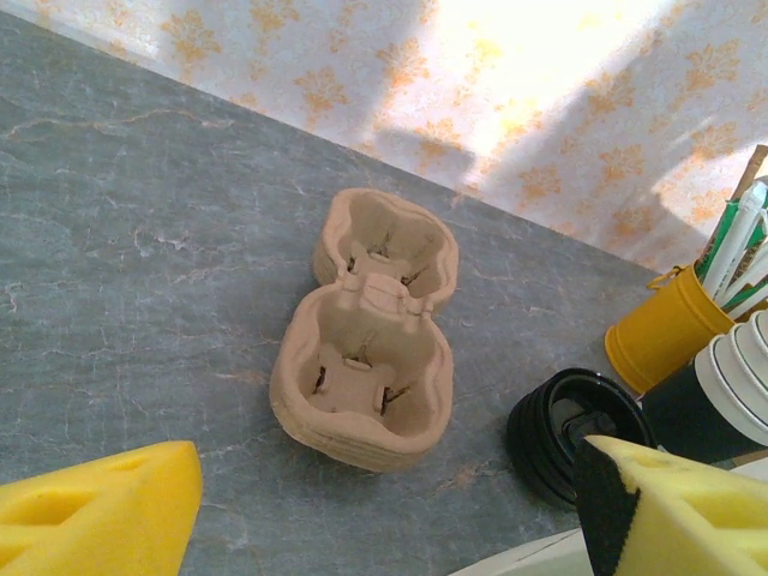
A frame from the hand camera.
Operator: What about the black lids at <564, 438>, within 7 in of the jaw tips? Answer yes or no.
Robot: No.
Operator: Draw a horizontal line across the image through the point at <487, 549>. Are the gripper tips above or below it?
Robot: Above.
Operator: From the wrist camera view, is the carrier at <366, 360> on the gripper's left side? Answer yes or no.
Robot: Yes.
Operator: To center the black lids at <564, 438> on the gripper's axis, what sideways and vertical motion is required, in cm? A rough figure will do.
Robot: Right: 13 cm, then down: 16 cm.
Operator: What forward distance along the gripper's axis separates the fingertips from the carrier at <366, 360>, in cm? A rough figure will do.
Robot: About 20 cm.
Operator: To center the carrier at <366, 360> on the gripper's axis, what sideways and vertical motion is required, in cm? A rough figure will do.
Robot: Left: 1 cm, then down: 11 cm.
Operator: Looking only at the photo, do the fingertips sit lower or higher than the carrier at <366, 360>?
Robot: Lower.
